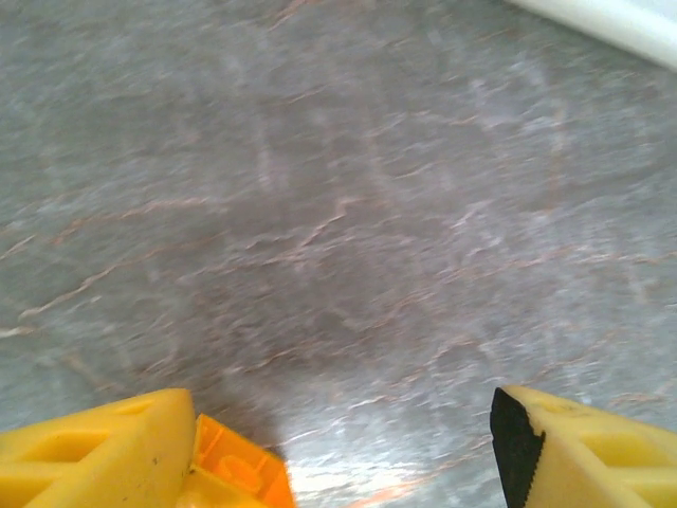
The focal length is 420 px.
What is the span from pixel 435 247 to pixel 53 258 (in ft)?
0.376

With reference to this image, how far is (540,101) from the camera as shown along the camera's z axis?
15.0 cm

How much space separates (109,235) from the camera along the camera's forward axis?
0.383 feet

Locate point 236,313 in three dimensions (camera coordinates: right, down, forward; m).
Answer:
(-0.029, 0.018, 0.125)

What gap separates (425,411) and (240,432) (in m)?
0.061

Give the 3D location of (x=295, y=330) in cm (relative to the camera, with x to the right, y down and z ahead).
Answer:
(-1.2, 2.3, 12.9)

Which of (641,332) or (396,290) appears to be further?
(641,332)

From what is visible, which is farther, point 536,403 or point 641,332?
point 641,332

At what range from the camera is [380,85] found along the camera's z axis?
0.444 feet

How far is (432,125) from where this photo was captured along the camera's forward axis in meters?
0.140

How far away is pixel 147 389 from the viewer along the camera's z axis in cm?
11.9

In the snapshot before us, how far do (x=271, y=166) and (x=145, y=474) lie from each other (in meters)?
0.086

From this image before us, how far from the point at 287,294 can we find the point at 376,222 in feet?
0.120

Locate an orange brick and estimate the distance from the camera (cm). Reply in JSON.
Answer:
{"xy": [238, 466], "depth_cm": 11.2}

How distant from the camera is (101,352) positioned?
0.116m

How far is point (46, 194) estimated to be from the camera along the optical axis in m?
0.113

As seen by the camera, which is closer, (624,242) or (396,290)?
(396,290)

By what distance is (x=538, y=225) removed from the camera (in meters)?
0.150
